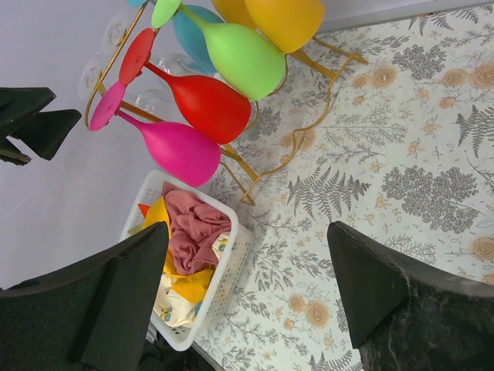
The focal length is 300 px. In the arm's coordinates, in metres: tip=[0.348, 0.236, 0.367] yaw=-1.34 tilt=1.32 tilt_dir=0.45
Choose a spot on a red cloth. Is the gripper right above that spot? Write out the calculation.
Red cloth: at (196, 223)
Where the gripper would land: (419, 276)
Offset right in the picture ~ -0.326 m
Offset up in the picture ~ 0.103 m
Picture right, in the arm's axes = (cos(yaw), sin(yaw)) = (cos(-1.34), sin(-1.34)) = (0.229, -0.973)
Picture up, in the arm's axes = (-sin(yaw), cos(yaw)) = (0.973, 0.229)
Move = offset right * picture right + offset up * picture up = -0.326 * (0.229, -0.973) + 0.103 * (0.973, 0.229) = (0.026, 0.341) m
Goal = tip + move = (0.348, 0.236) + (0.026, 0.341) = (0.374, 0.577) m
Length of the move = sqrt(0.026**2 + 0.341**2) = 0.342 m
Lined up (within 0.02 m)? 0.342 >= 0.02, so no
